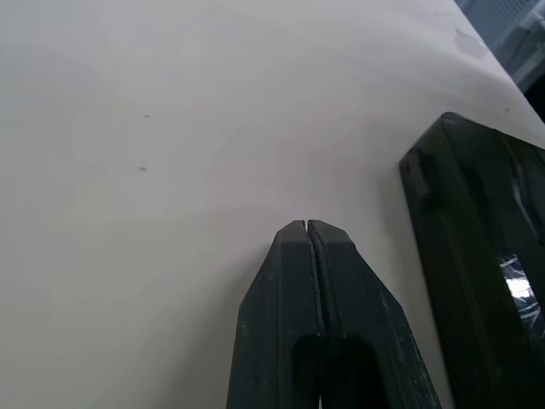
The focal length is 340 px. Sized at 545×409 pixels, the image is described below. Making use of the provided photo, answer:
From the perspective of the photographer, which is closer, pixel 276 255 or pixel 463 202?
pixel 276 255

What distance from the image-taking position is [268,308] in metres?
0.06

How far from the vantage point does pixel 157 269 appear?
8.9 centimetres

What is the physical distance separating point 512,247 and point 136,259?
4.18 inches

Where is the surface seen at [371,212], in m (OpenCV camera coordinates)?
(0.037, 0.003, 0.127)

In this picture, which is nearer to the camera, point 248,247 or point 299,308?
point 299,308

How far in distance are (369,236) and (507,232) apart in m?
0.04

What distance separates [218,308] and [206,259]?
14 mm

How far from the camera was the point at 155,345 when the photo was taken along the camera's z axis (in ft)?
0.26

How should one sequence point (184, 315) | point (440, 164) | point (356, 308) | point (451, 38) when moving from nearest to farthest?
point (356, 308) < point (184, 315) < point (440, 164) < point (451, 38)

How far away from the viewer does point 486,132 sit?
137 mm

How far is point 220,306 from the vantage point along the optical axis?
0.290 ft

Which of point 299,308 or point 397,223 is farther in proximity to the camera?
point 397,223

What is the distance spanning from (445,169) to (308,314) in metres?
0.09

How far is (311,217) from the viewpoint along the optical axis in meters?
0.12

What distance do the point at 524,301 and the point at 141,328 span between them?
0.316 feet

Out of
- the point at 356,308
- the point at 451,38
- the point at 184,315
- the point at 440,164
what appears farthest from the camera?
the point at 451,38

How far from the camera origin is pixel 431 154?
13.3 cm

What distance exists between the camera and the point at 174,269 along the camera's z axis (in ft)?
0.30

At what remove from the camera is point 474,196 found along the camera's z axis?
0.11m

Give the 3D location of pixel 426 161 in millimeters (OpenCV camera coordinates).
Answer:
(61, -17, 134)

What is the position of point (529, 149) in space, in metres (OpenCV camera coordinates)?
(0.108, -0.023, 0.141)

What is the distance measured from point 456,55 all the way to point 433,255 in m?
0.24
